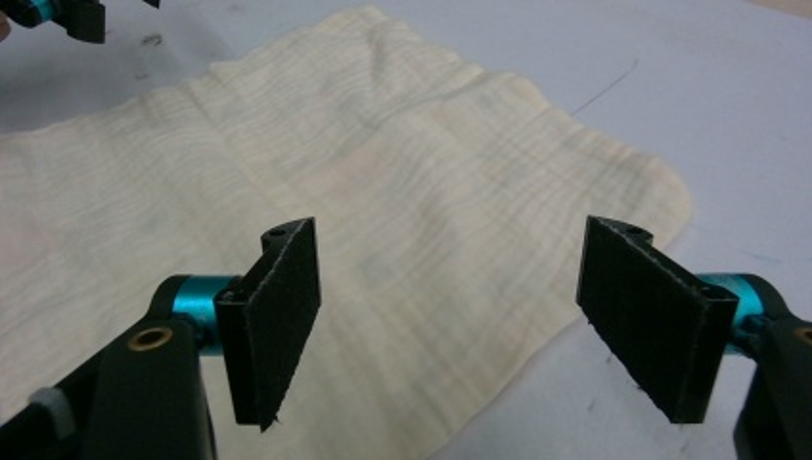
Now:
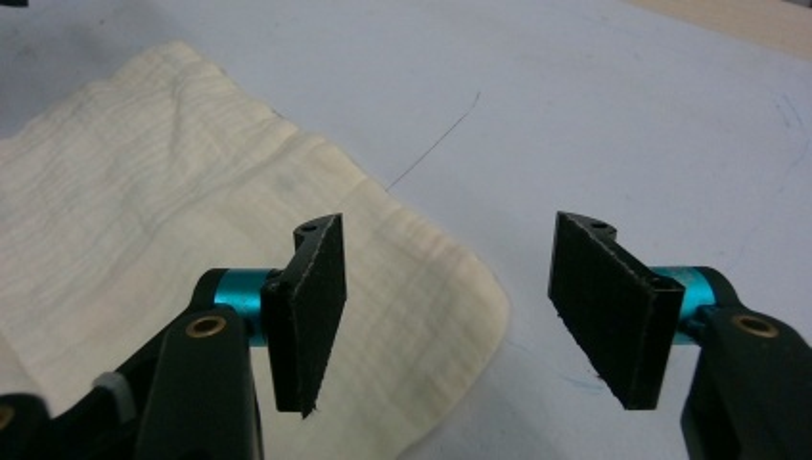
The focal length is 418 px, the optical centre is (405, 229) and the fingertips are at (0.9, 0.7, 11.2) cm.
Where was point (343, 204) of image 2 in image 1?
[535, 121]
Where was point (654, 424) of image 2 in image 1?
out of view
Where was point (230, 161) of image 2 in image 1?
[430, 87]
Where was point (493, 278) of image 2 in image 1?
[678, 174]
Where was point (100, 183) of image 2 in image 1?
[318, 94]
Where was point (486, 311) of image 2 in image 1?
[677, 193]
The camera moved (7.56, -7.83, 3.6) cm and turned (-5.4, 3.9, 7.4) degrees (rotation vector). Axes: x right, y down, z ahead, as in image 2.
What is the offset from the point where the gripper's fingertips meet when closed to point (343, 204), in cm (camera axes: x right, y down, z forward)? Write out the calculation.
Same point in image 1: (535, 121)
Lens distortion: small
Without the rotation = (535, 121) rotated by (5.4, -3.9, -7.4) degrees = (490, 66)
Disparity in x = 490 - 343 = 147 px
Pixels from centre = 490 - 405 = 85 px
Depth = (focal length · move right - pixels from centre · move ahead) / disparity = (418 · 7.56 - 85 · 3.6) / 147 = (3160.08 - 306) / 147 = 2854.08 / 147 = 19.4 cm
Right of the camera = (x - centre x) · depth / focal length = (343 - 405) · 19.4 / 418 = -2.9 cm
Down from the camera = (y - centre y) · depth / focal length = (204 - 229) · 19.4 / 418 = -1.2 cm
Offset = (right, down, depth) - fingertips = (-2.9, -1.2, 19.4) - (0.9, 0.7, 11.2) = (-3.8, -1.9, 8.2) cm
If I closed now, would that point be between the fingertips? no
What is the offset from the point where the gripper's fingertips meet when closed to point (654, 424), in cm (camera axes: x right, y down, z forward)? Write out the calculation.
Same point in image 1: out of view, so can't triangulate
Depth by eye ≈ 13.3 cm
Right of the camera = (x - centre x) · depth / focal length = (654 - 405) · 13.3 / 418 = 7.9 cm
Down from the camera = (y - centre y) · depth / focal length = (424 - 229) · 13.3 / 418 = 6.2 cm
Offset = (right, down, depth) - fingertips = (7.9, 6.2, 13.3) - (0.9, 0.7, 11.2) = (7.0, 5.5, 2.1) cm
If I closed now, would that point be between the fingertips? no
